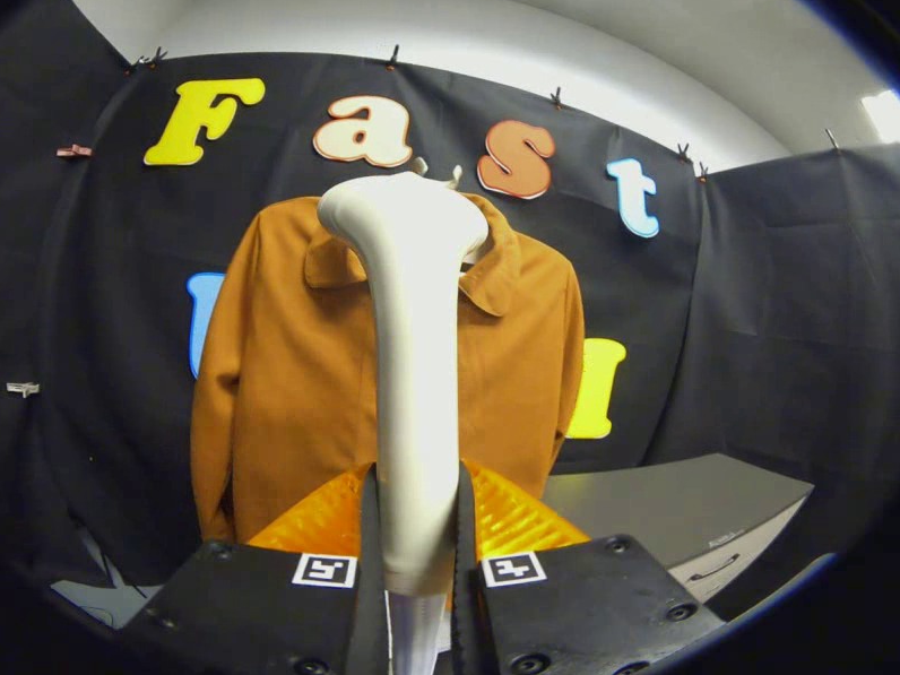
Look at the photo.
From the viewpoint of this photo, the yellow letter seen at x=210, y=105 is 69.9 cm away.
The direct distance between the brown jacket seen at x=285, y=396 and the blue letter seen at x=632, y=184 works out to 107.5 cm.
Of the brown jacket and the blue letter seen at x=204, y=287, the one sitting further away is the blue letter.
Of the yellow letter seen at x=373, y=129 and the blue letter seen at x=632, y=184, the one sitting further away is the blue letter.
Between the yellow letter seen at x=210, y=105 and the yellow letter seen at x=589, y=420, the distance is 137.1 cm.
